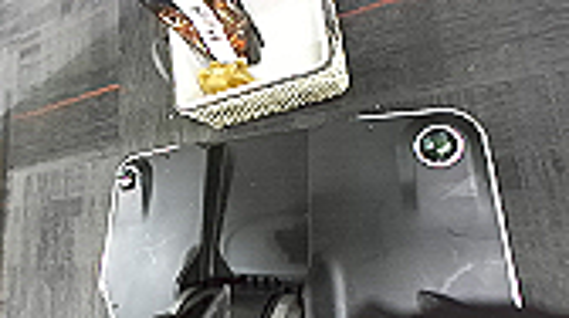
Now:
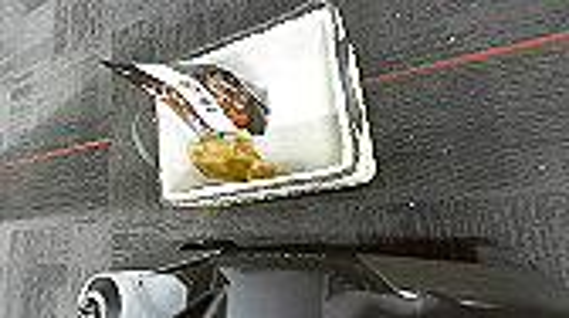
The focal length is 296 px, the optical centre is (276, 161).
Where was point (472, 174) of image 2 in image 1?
[421, 79]
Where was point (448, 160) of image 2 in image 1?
[403, 71]
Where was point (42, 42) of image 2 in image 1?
[48, 3]
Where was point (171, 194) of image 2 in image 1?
[184, 103]
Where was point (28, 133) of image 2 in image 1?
[39, 87]
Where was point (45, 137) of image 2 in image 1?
[56, 89]
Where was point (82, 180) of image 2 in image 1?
[94, 123]
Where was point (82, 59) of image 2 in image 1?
[90, 15]
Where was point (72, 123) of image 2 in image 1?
[82, 74]
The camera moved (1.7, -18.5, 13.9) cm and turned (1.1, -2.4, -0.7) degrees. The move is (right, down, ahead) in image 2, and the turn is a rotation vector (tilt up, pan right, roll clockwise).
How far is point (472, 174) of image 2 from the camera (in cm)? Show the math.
Match in image 1: (421, 79)
Lens distortion: small
Corrected for the turn = (421, 79) rotated by (-1.1, 2.4, 0.7) degrees = (437, 85)
Parallax in y = 85 - 174 = -89 px
Pixels from centre = 85 - 161 = -76 px
Depth = (focal length × move down - pixels from centre × move ahead) / parallax = (296 × (-18.5) - (-76) × 13.9) / (-89) = (-5476 - (-1056.4)) / (-89) = -4419.6 / (-89) = 49.7 cm
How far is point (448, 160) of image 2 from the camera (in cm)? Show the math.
Match in image 1: (403, 71)
Lens distortion: small
Corrected for the turn = (403, 71) rotated by (-1.1, 2.4, 0.7) degrees = (418, 77)
Parallax in y = 77 - 160 = -83 px
Pixels from centre = 77 - 161 = -84 px
Depth = (focal length × move down - pixels from centre × move ahead) / parallax = (296 × (-18.5) - (-84) × 13.9) / (-83) = (-5476 - (-1167.6)) / (-83) = -4308.4 / (-83) = 51.9 cm
